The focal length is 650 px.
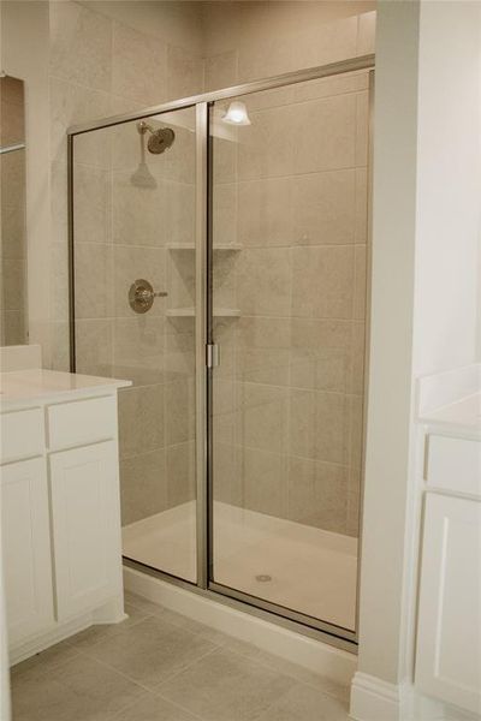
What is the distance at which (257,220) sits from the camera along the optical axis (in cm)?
252

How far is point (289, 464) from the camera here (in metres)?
2.68

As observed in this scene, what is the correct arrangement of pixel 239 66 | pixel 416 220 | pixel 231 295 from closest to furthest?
pixel 416 220 → pixel 231 295 → pixel 239 66

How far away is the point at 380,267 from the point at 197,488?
1.18 meters

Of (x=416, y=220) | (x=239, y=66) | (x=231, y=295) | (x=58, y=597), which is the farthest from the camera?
(x=239, y=66)

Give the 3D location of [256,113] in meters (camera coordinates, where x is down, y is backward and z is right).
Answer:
(-0.91, -2.38, 0.06)

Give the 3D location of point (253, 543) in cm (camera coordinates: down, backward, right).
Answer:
(73, -259, 5)

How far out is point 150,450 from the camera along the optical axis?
2.78m

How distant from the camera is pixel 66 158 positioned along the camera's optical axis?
273 centimetres

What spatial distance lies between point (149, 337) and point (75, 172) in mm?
769

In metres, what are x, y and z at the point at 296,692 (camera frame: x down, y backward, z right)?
(1.00, -1.95, 0.17)

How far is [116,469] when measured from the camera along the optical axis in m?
2.27

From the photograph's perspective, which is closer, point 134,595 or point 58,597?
point 58,597

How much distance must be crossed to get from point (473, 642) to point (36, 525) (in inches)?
50.8

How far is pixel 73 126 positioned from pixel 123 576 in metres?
1.86

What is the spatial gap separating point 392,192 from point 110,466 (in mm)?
1294

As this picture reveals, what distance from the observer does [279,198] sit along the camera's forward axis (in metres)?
2.51

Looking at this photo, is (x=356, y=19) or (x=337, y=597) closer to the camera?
(x=337, y=597)

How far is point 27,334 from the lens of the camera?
271cm

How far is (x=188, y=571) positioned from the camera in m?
2.51

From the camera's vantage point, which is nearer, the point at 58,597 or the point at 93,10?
the point at 58,597

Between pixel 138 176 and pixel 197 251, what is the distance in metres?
0.54

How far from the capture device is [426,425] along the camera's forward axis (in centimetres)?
173
